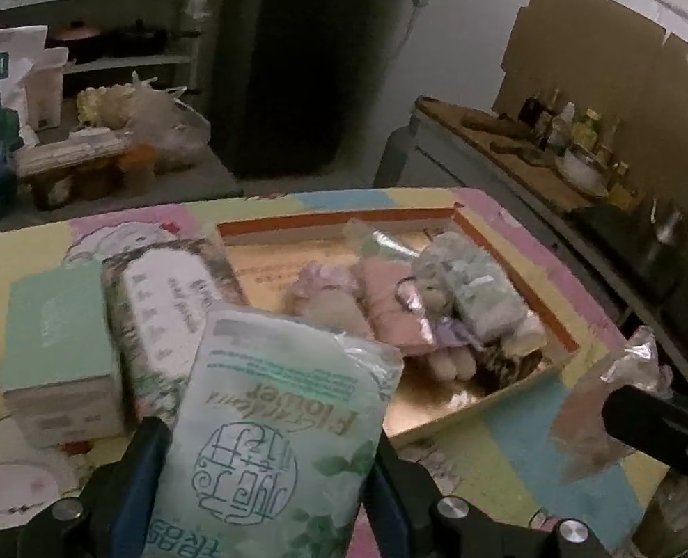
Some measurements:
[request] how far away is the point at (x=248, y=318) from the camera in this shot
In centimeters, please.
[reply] Maybe 11.0 cm.
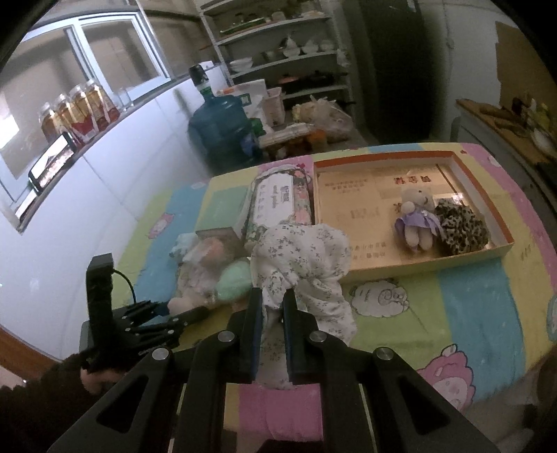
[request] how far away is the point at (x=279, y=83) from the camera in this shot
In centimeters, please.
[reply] Maybe 152.5 cm.
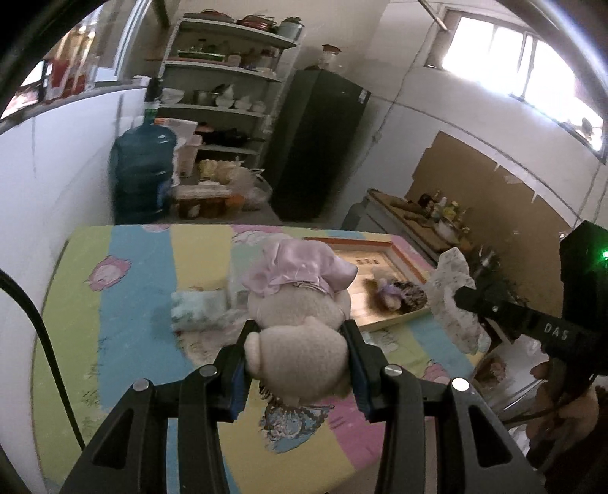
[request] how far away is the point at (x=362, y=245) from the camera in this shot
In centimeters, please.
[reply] Maybe 57.0 cm.
